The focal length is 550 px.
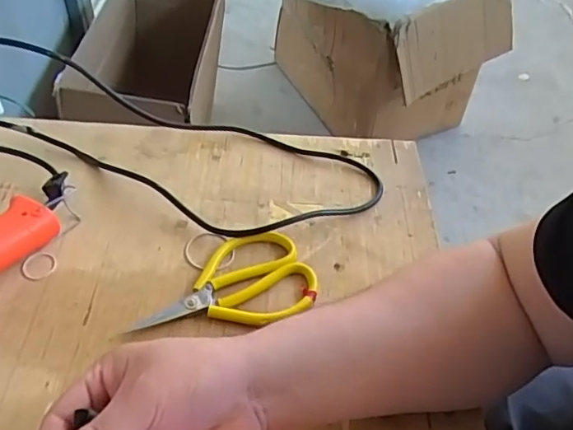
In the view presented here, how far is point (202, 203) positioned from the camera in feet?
1.807

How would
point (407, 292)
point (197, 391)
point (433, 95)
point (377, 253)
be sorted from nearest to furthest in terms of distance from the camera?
point (197, 391), point (407, 292), point (377, 253), point (433, 95)

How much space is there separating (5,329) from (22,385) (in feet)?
0.184

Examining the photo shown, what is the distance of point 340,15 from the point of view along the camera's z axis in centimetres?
132.1

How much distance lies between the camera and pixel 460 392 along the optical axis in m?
0.396

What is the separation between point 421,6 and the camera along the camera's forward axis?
4.624ft

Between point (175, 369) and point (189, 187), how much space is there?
10.72 inches

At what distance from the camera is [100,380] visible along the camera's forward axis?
0.328 m

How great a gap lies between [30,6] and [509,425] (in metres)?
1.113

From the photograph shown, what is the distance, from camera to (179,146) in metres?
0.602

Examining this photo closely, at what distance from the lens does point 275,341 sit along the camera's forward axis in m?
0.342

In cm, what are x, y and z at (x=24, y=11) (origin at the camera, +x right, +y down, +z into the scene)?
(-51.1, -39.7, 107.7)

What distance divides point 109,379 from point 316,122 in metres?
1.581

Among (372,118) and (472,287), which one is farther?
(372,118)

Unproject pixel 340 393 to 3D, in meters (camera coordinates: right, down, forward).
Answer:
(0.035, 0.117, 0.362)

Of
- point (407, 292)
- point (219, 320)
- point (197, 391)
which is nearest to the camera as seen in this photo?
point (197, 391)

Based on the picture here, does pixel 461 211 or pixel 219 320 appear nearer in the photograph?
pixel 219 320

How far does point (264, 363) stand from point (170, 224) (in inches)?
9.23

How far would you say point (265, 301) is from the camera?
0.478m

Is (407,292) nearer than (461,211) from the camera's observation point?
Yes

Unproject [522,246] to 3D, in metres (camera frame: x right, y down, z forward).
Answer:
(0.180, 0.024, 0.421)

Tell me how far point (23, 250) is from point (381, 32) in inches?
43.86

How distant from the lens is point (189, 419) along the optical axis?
310mm
